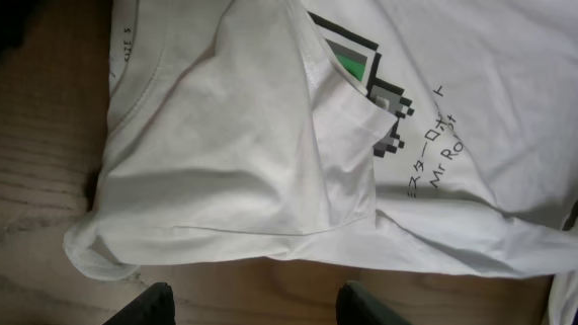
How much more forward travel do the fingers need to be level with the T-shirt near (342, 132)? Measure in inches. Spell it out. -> Seven inches
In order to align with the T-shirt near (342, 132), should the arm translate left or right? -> Right
